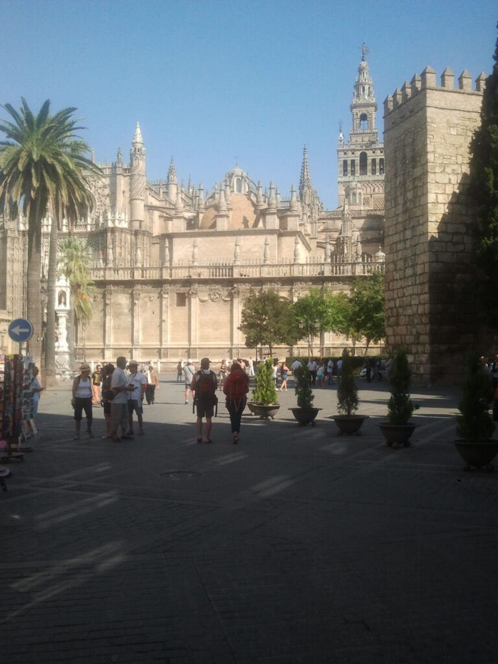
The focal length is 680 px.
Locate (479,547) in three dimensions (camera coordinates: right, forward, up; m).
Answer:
(1.82, 5.38, -1.70)

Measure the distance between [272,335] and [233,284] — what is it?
41.0ft

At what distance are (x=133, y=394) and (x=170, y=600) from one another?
9.56 m

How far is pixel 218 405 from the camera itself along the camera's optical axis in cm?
2242

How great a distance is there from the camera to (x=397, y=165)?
2502cm

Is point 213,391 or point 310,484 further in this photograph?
point 213,391

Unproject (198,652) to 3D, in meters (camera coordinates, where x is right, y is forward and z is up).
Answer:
(-0.26, 3.53, -1.66)

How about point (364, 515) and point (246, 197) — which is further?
point (246, 197)

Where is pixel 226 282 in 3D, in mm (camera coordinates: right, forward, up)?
(-1666, 50781, 3694)

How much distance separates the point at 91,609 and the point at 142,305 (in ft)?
159

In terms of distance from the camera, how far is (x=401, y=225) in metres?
24.8

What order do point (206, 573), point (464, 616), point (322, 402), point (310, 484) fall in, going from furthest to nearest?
point (322, 402), point (310, 484), point (206, 573), point (464, 616)

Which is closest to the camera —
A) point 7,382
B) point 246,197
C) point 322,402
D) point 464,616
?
point 464,616

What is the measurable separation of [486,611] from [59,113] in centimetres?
2725

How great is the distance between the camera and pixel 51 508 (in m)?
6.91

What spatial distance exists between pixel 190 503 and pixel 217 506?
326mm

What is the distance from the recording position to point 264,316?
1558 inches

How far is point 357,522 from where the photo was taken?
20.3ft

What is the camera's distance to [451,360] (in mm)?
23906

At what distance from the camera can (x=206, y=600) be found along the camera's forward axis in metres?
4.27

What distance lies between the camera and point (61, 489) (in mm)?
7941

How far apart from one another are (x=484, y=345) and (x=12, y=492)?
20134mm

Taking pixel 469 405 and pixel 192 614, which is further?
pixel 469 405
